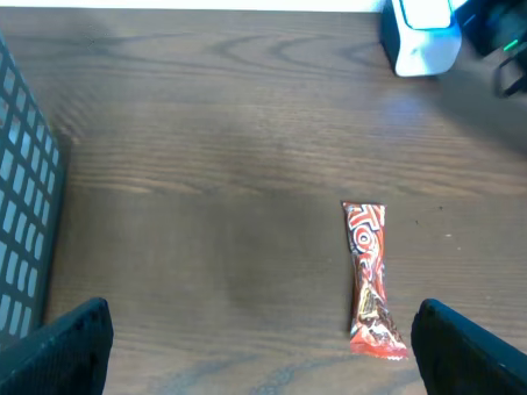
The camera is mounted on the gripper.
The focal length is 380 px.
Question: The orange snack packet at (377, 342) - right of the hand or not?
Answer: yes

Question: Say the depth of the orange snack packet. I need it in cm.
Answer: In this image, the depth of the orange snack packet is roughly 35.4 cm.

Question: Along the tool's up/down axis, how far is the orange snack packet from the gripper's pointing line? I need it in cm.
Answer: In the wrist camera image, the vertical offset of the orange snack packet from the gripper's pointing line is 21.5 cm down.

